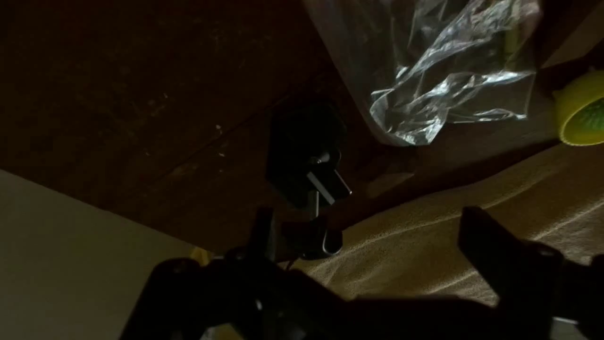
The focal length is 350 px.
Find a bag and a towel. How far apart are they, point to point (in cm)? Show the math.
Bag: at (439, 85), depth ≈ 24.0 cm
Towel: at (391, 254), depth ≈ 49.5 cm
Difference across the image ≈ 18.1 cm
Depth difference = 49.5 − 24.0 = 25.5 cm
Distance = √(difference across the image² + depth difference²) = √(18.1² + 25.5²) = 31.3 cm
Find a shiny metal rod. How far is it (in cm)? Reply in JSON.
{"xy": [314, 203], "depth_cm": 24.7}
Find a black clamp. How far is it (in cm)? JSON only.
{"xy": [302, 141], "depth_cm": 27.6}
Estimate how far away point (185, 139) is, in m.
0.321
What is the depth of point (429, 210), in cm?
38.8
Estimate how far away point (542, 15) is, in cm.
21.5
